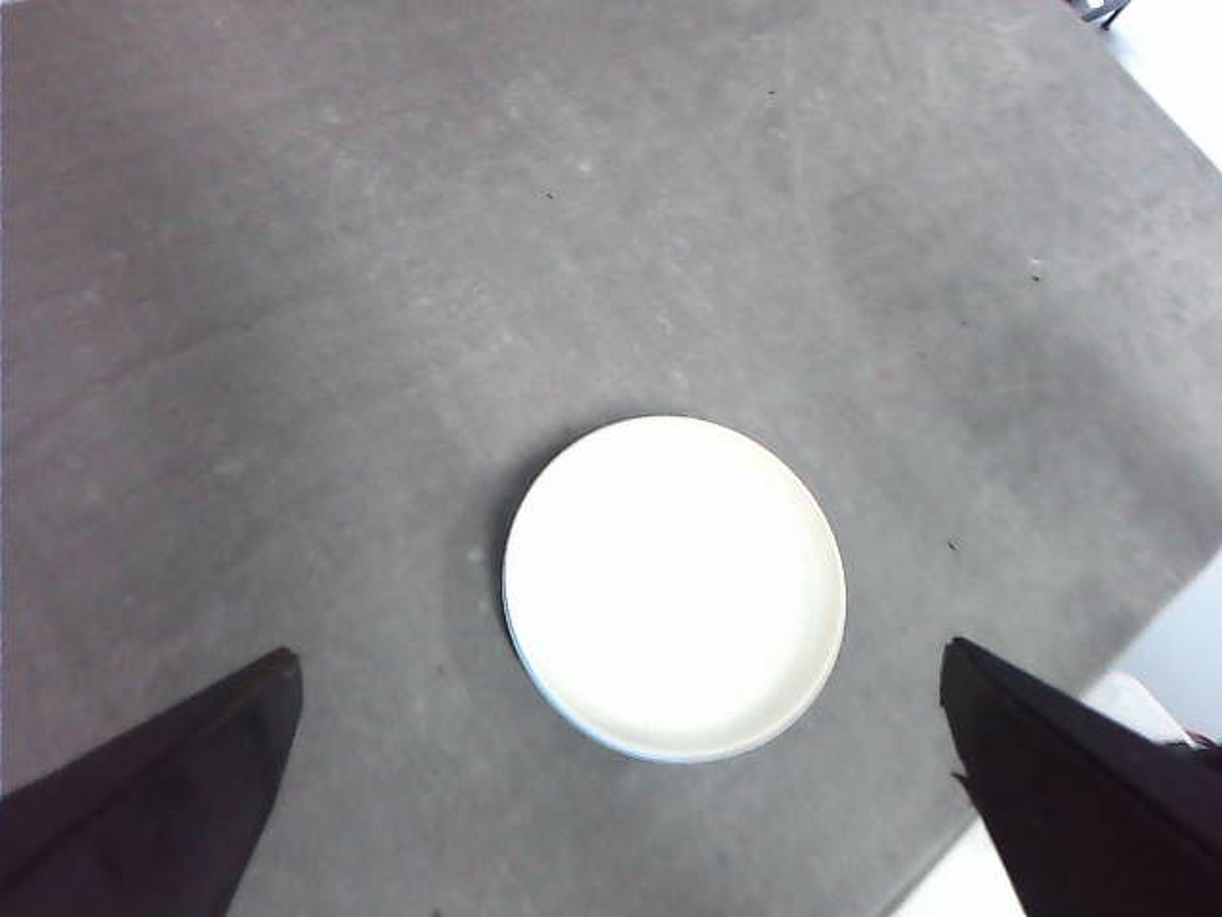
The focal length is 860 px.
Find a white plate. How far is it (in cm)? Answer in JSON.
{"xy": [673, 587], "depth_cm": 52.0}
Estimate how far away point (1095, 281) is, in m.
0.72
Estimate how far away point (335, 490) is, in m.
0.51
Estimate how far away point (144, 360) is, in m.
0.51
